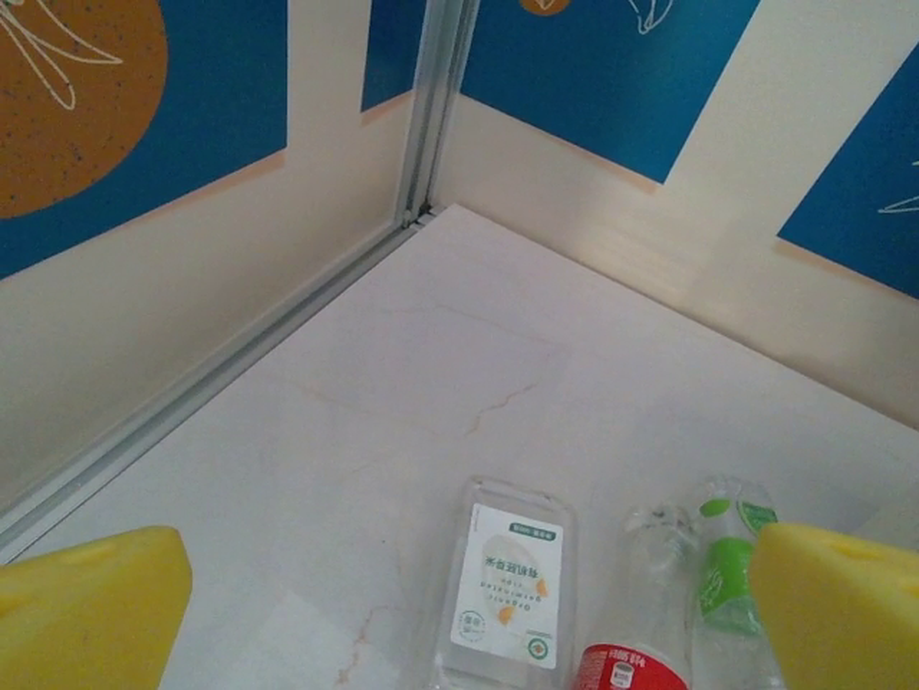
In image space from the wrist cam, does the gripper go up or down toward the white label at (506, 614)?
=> To point right at the white label at (506, 614), the image-frame shift for the gripper is down.
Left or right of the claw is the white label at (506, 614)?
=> Relative to the end effector, the white label at (506, 614) falls on the right.
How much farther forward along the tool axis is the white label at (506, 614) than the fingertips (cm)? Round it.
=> The axial distance from the jaws to the white label at (506, 614) is 15cm.
